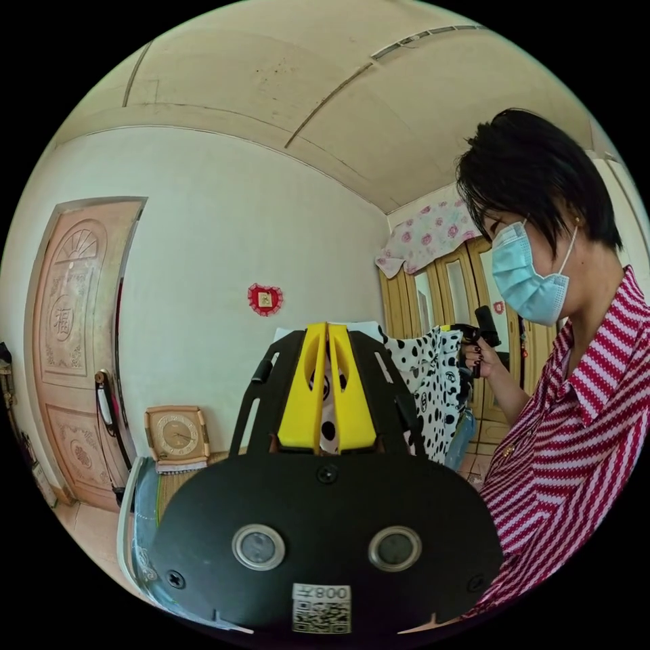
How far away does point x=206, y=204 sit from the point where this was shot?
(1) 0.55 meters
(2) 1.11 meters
2
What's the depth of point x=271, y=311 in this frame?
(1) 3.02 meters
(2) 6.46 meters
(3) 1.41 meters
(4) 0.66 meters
3
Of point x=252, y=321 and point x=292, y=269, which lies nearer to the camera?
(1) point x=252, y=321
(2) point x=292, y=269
1
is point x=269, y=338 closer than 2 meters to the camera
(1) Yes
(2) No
1
